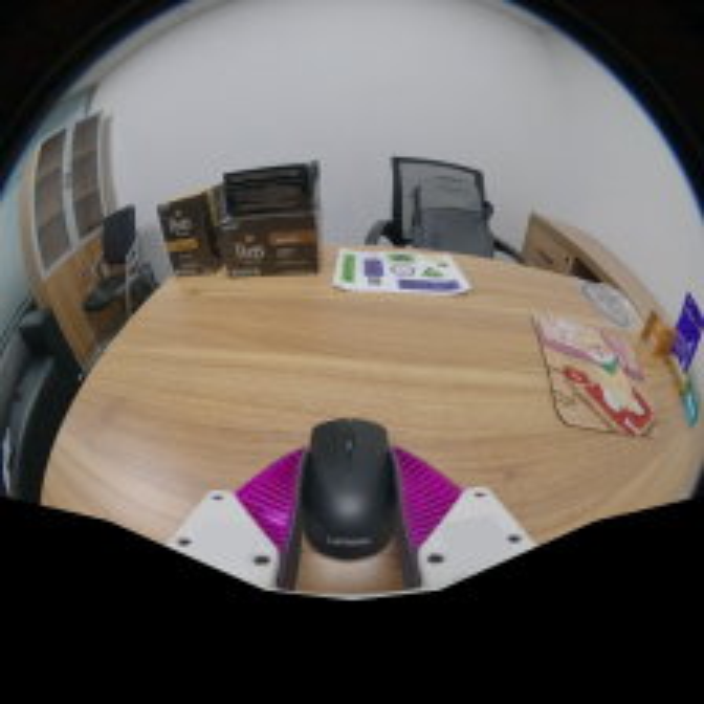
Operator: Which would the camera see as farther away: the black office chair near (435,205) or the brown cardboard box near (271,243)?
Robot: black office chair
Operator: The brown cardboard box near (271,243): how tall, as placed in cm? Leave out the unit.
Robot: 9
